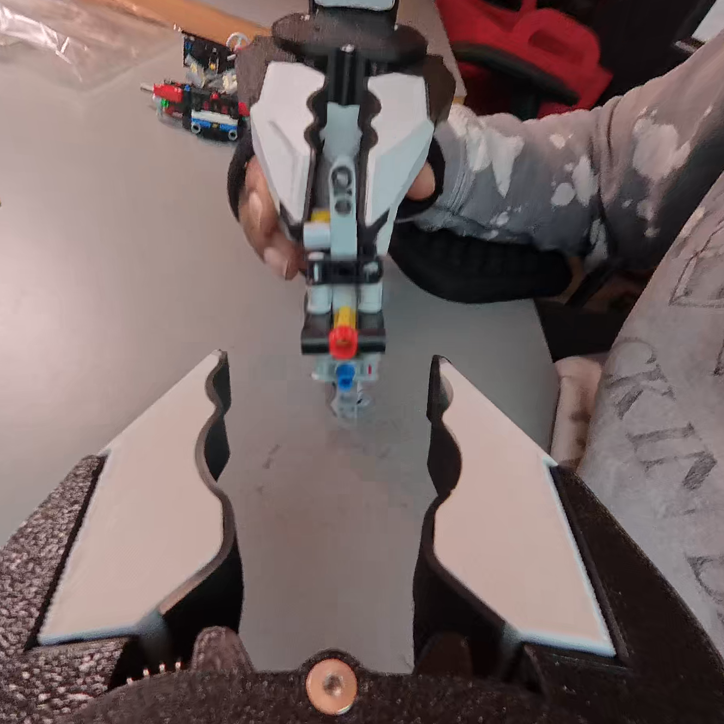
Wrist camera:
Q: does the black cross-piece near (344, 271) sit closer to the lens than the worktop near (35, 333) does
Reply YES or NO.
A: YES
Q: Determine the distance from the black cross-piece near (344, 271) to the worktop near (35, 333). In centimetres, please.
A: 18.7 cm
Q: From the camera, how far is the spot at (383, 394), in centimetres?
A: 26.9 cm
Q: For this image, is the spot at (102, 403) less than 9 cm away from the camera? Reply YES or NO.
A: NO
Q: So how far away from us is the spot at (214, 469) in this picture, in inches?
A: 3.9 in
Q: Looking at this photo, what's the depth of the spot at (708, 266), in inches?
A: 9.8 in
